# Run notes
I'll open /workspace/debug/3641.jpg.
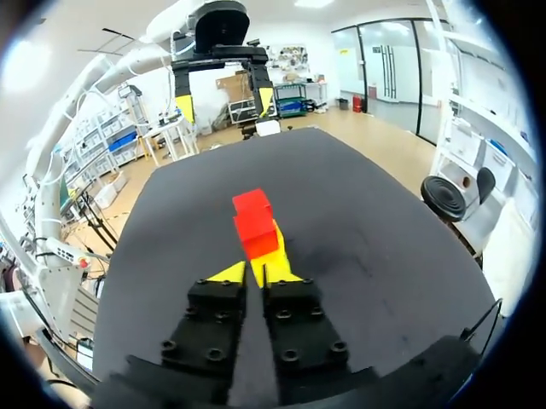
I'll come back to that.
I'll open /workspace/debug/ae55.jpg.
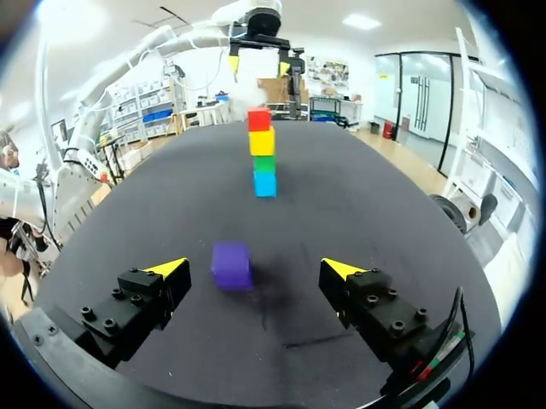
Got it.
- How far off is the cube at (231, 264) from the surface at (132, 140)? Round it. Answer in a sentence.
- It comes to 5.6 metres.
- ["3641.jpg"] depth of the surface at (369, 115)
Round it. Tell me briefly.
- Around 3.4 metres.
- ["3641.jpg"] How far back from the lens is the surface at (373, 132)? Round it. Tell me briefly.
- Roughly 2.5 metres.
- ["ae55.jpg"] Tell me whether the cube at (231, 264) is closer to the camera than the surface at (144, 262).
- yes
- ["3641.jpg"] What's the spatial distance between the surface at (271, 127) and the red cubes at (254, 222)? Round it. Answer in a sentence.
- They're about 2.5 metres apart.
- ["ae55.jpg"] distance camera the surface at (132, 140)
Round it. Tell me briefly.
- Close to 4.0 metres.
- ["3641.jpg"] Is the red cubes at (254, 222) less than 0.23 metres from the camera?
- yes
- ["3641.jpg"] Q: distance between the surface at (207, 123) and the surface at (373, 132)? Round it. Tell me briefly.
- Straight line: 3.5 metres.
